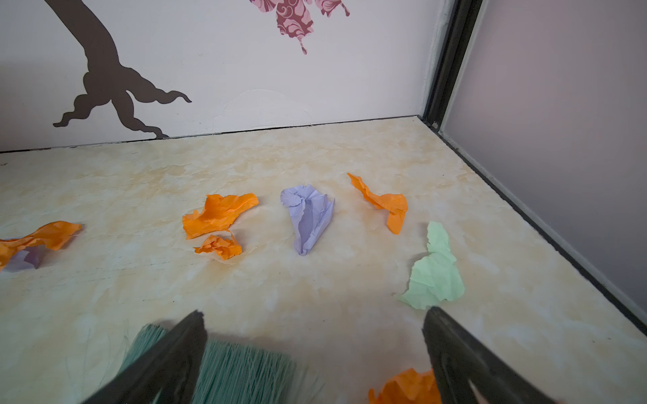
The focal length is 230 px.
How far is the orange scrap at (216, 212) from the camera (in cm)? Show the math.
Physical span ≈ 8.5 cm
Edge pixels: (182, 221), (258, 202)
Span in pixels = √((258 - 182)² + (221 - 202)²) = 78 px
Depth = focal length · physical span / span in pixels = 230 · 8.5 / 78 = 25.1 cm
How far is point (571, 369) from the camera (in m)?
0.153
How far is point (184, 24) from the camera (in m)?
0.372
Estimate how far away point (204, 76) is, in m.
0.416
